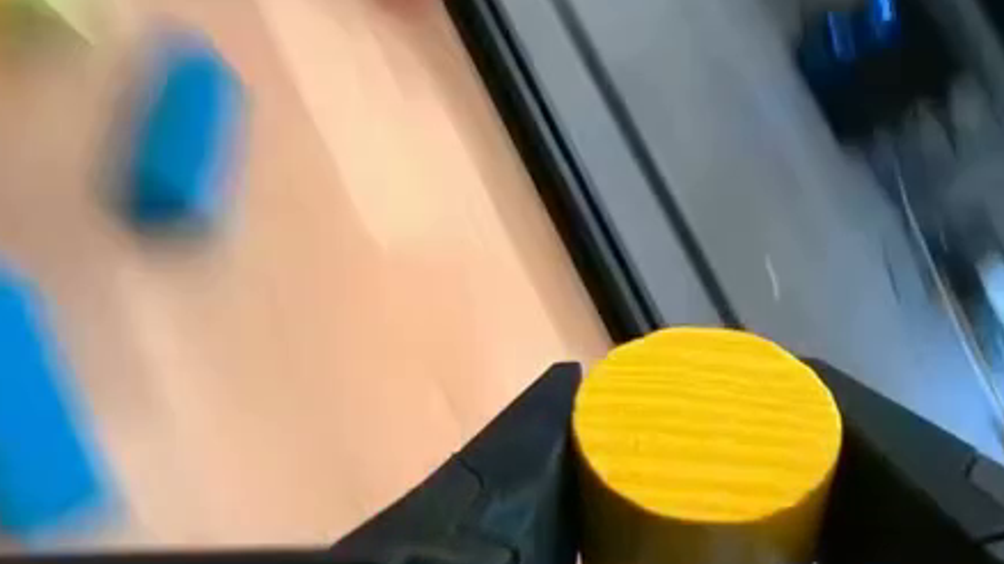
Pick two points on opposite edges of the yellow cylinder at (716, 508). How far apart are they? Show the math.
Physical size ~ 2.5 cm
Edges: (583, 508), (821, 508)
Size in the image = 821 - 583 = 238 px
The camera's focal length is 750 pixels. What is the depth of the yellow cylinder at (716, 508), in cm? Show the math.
Distance = focal length * physical size / size in the image = 750 * 2.5 / 238 = 7.9 cm
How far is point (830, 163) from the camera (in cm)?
295.3
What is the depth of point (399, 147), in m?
0.335
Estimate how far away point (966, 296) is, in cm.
301.7
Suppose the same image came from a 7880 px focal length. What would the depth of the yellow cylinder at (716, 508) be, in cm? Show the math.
Distance = focal length * physical size / size in the image = 7880 * 2.5 / 238 = 82.8 cm
